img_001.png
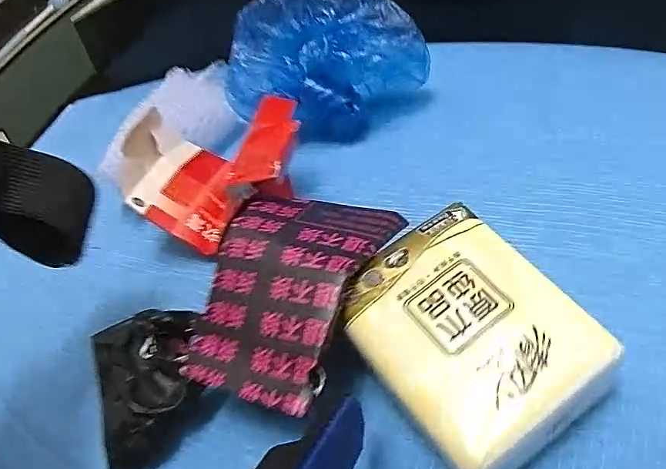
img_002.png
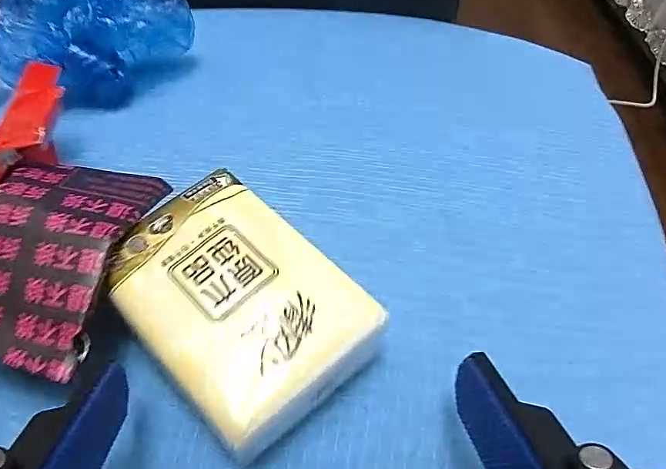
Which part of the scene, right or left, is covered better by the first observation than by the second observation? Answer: left
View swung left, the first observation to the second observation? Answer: no
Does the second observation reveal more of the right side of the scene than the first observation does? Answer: yes
